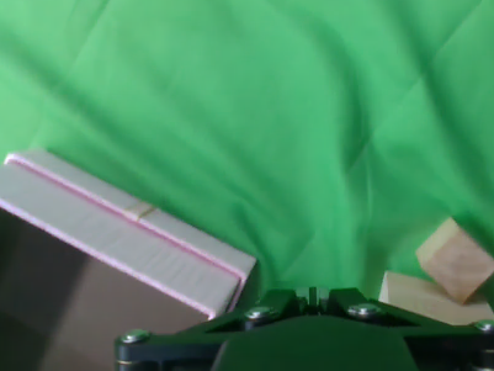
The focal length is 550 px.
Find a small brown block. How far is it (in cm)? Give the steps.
Location: (460, 265)
Endpoints: (430, 238), (480, 285)
Size in the image = sqrt((480 - 430)^2 + (285 - 238)^2) = 69 px
True size ≈ 3.7 cm
Distance from the camera = focal length * true size / size in the image = 550 * 3.7 / 69 = 29.5 cm
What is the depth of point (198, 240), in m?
0.325
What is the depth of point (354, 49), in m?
0.325
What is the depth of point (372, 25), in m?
0.323
